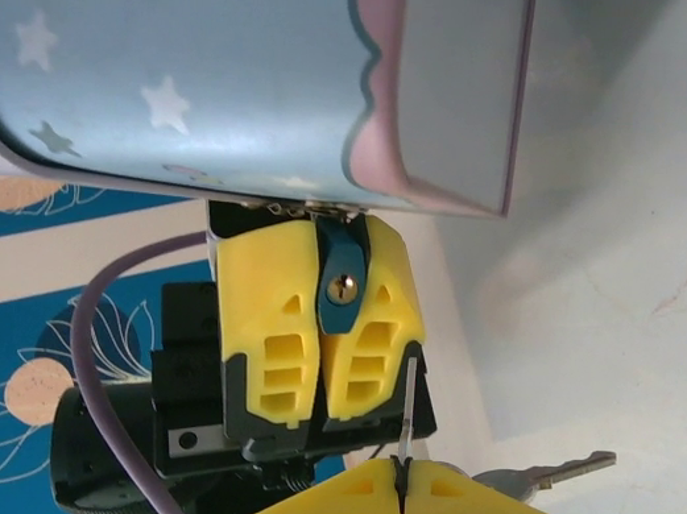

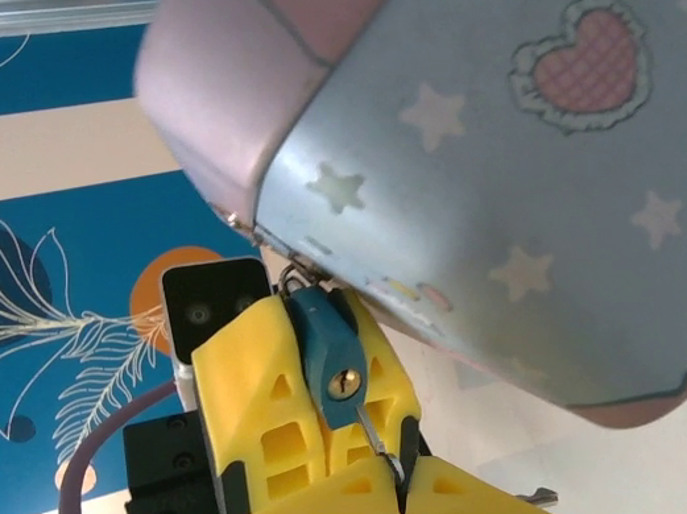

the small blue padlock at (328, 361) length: 3.4 cm.
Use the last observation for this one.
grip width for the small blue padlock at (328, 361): 1.4 cm.
